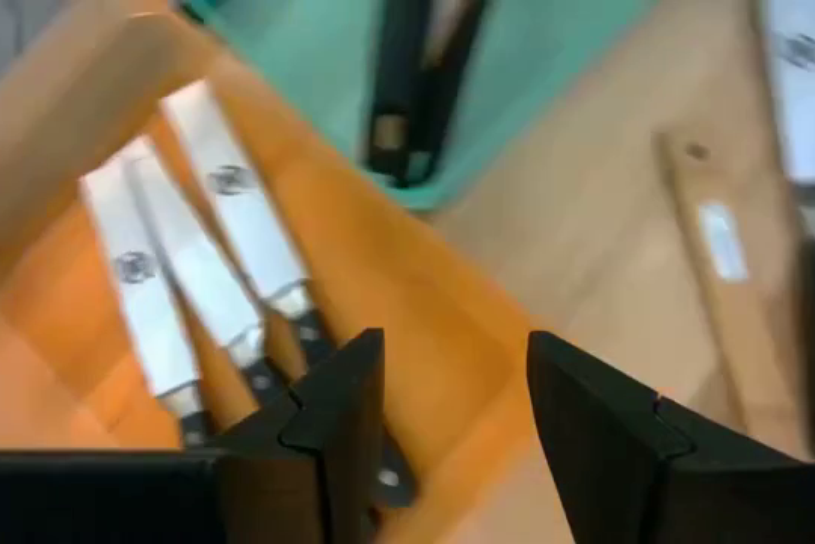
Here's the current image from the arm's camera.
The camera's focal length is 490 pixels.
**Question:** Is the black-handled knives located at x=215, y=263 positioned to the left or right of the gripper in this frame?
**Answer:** Left

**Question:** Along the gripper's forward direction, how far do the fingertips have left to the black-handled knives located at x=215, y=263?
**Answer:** Around 13.6 cm

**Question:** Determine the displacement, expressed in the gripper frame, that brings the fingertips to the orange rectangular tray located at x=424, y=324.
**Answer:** Left: 0.5 cm, down: 4.9 cm and forward: 12.1 cm

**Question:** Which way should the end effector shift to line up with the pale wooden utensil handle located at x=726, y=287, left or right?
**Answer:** Right

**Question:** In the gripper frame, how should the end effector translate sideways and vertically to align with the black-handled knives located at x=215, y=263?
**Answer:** Left: 11.0 cm and down: 2.3 cm

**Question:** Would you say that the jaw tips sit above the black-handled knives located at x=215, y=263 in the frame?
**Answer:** No

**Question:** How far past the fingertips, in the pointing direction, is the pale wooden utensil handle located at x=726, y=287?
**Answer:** Around 11.7 cm

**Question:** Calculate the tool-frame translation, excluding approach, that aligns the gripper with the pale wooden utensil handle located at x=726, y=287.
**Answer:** Right: 13.7 cm and down: 2.8 cm

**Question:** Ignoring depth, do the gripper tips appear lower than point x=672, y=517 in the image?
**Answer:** No

